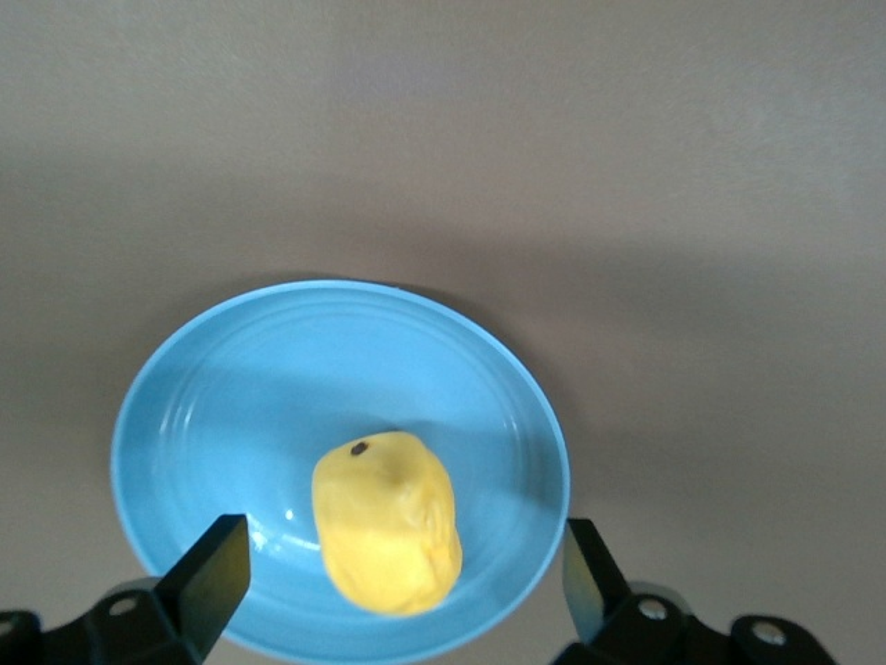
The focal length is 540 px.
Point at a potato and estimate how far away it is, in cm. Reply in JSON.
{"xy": [388, 525], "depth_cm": 20.9}
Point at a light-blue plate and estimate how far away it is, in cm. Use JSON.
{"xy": [180, 401], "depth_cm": 23.2}
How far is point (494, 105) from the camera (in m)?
0.206
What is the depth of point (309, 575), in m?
0.269
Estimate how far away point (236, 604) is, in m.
0.141
